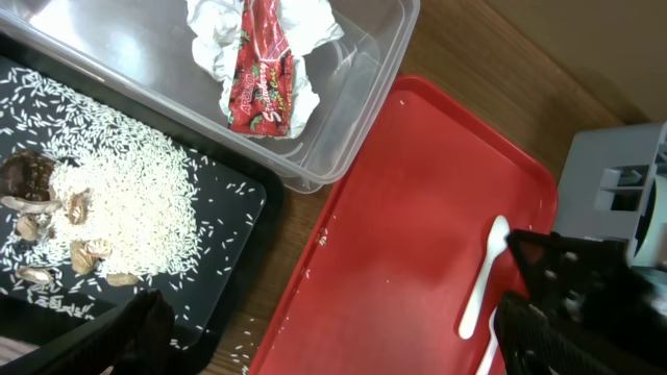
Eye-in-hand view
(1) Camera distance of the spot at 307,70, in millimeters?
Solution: 350 mm
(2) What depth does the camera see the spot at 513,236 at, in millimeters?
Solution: 312 mm
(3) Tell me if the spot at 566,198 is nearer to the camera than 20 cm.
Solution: No
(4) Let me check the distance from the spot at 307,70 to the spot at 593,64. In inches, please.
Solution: 16.4 in
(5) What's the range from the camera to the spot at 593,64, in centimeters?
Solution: 47.2 cm
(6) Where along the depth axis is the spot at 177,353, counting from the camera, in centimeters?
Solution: 29.4 cm
